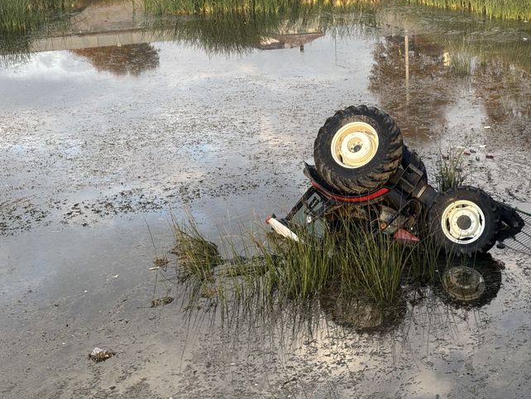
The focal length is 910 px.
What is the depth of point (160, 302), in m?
5.91
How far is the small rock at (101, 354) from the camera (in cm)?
525.4
